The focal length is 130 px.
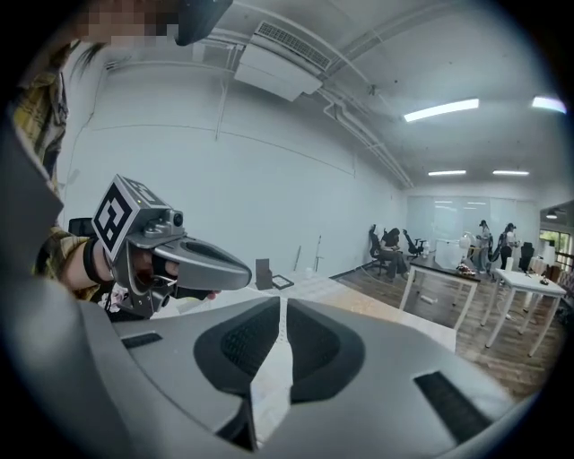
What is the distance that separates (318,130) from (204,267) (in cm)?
254.1

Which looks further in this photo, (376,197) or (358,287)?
(376,197)

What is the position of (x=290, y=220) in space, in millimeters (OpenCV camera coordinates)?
(46, -100, 1806)

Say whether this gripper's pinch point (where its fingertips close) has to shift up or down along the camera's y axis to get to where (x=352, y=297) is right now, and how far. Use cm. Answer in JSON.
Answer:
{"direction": "down", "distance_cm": 31.7}

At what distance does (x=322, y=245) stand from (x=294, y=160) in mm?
1358

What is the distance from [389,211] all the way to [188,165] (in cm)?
488.1

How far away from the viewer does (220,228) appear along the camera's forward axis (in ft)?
4.481

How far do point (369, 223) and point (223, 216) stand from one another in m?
3.094

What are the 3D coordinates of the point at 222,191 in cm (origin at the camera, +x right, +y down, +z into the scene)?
(-67.7, -39.4, 133.9)

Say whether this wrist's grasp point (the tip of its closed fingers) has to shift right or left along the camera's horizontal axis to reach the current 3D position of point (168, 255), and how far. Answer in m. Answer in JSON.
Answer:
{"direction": "left", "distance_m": 0.099}

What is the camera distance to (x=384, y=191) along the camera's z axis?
10.841 ft

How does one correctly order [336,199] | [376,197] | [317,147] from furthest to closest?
[376,197]
[336,199]
[317,147]

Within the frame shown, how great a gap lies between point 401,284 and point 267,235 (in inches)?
107.13

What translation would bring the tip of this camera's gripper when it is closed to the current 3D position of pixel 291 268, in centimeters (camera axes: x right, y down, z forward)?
(8.2, 52.3, 179.6)

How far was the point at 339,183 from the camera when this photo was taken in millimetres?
2261

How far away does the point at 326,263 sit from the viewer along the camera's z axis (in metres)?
2.257

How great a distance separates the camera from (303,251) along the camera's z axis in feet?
6.474

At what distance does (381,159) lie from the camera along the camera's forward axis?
2525 mm

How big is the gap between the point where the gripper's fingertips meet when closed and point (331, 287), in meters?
0.760

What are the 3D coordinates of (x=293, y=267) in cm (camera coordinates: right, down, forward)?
(10.2, 56.7, 191.5)

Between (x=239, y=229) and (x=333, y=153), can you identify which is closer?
(x=239, y=229)

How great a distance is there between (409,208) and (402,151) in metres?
2.210

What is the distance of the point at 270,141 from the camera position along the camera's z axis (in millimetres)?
1542

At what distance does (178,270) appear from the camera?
0.101 metres

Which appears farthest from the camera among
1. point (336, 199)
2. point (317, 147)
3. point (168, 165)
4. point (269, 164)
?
point (336, 199)

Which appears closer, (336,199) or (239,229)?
(239,229)

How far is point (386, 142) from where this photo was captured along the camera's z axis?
268.3cm
